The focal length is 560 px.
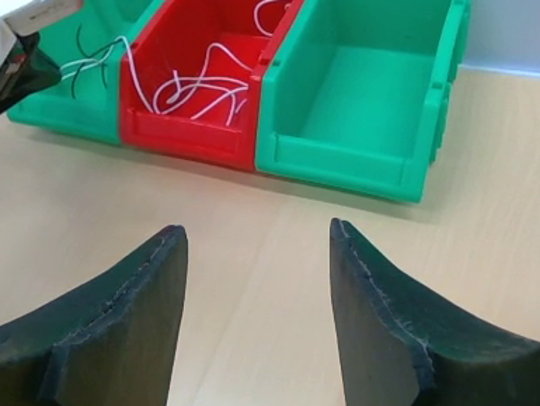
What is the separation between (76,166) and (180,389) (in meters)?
0.223

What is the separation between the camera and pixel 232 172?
1.452ft

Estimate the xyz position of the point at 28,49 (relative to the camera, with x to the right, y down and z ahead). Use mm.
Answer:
(-140, -88, 315)

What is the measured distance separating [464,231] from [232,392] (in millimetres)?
184

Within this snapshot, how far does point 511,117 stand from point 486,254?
12.6cm

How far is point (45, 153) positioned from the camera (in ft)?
1.616

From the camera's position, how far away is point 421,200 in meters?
0.395

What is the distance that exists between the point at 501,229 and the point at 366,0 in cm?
21.4

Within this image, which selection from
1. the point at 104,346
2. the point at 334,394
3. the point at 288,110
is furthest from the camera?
the point at 288,110

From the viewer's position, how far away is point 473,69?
0.461 m

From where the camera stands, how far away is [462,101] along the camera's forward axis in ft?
1.450

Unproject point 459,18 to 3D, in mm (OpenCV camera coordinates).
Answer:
(134, -130, 382)

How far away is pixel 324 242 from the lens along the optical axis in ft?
1.280

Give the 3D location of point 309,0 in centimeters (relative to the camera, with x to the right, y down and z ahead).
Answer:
(3.1, -15.8, 42.3)

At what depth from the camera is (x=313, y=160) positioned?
384mm

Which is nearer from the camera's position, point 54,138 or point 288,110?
point 288,110

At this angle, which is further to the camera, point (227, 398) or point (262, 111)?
point (262, 111)

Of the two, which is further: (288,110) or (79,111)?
(79,111)

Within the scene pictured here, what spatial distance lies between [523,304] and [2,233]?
0.387m

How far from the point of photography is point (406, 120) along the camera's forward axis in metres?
0.435

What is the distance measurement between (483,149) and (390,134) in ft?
0.228

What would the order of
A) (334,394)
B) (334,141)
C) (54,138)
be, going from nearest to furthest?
1. (334,394)
2. (334,141)
3. (54,138)

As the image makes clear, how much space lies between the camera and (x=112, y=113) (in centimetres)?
43.7
